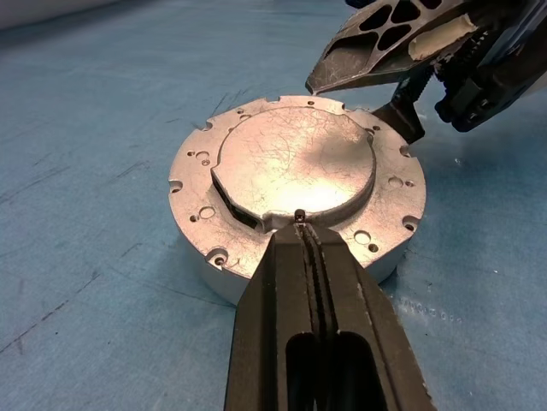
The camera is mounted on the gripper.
**Question:** What's the range from the camera to the lid at (295, 167) in inches? Tell me briefly.
**Answer:** The lid at (295, 167) lies at roughly 4.8 in from the camera.

**Question:** Camera distance of point (123, 250) in inches? Tell me briefly.
**Answer:** From where the picture was taken, point (123, 250) is about 5.9 in away.

**Question:** What depth would a depth sensor at the camera report for point (487, 95) in inches? Tell me briefly.
**Answer:** Looking through the camera, point (487, 95) is about 5.6 in away.

**Question:** Out of point (177, 116) and point (161, 158), which one is the farther away? Tell me briefly.
**Answer:** Of point (177, 116) and point (161, 158), the more remote from the camera is point (177, 116).

**Question:** Checking: how far is point (341, 286) from my camera right now in inches? Tell me briefly.
**Answer:** Point (341, 286) lies at roughly 2.7 in from the camera.

**Question:** More than 10 in between the camera and point (520, 324)?
**Answer:** No

**Question:** Determine whether point (122, 150) is positioned at a distance of less than 10 in from the camera.
**Answer:** Yes

**Question:** Give an estimate of the distance between the lid at (295, 167) and point (177, 116). (in inches) Tell me briefly.
**Answer:** The vector from the lid at (295, 167) to point (177, 116) has a length of 6.1 in.

